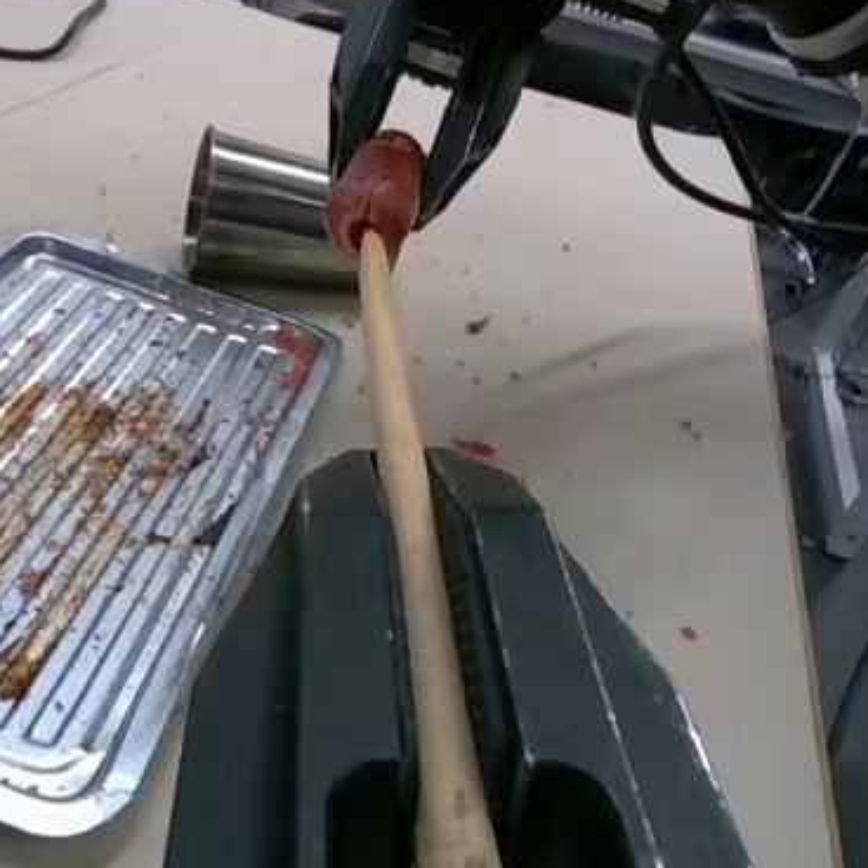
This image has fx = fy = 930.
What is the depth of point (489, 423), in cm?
33.0
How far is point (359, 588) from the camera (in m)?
0.07
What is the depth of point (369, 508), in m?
0.08
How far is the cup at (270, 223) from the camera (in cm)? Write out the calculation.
Physical span ≈ 5.2 cm
Opposite edges: (267, 279), (276, 150)
Span in pixels = √((276 - 267)² + (279 - 150)²) = 129 px
Depth = focal length × physical span / span in pixels = 930 × 5.2 / 129 = 37.5 cm
